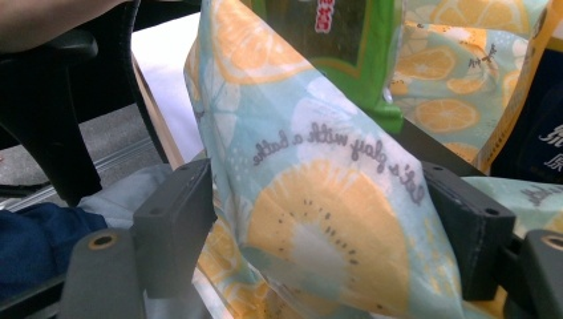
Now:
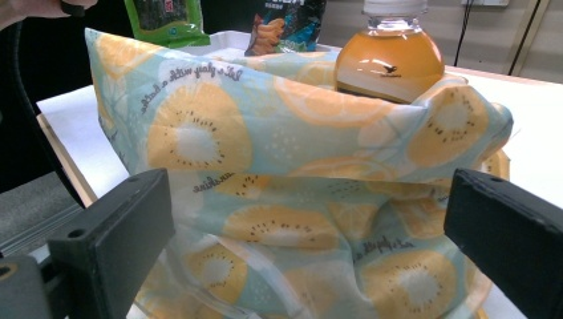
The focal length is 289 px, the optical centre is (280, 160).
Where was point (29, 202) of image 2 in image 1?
[120, 127]
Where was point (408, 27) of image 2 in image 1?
out of view
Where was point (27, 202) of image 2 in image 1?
[118, 126]
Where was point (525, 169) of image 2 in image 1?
out of view
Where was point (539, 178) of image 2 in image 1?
out of view
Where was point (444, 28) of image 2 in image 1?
out of view
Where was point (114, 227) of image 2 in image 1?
on the gripper
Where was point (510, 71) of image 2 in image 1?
out of view
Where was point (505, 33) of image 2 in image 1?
out of view
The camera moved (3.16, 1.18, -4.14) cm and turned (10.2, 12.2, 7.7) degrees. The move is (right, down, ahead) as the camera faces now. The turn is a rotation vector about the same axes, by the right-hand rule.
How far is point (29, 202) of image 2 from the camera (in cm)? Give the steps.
Match in image 1: (120, 127)
Lens distortion: small
With the camera's turn undone = (120, 127) rotated by (-10.2, -12.2, -7.7) degrees = (27, 207)
Disparity in y = 207 - 202 = 5 px, too small to triangulate
Estimated depth: about 130.0 cm
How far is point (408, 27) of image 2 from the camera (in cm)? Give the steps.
Match in image 1: out of view, so can't triangulate
Estimated depth: about 14.7 cm
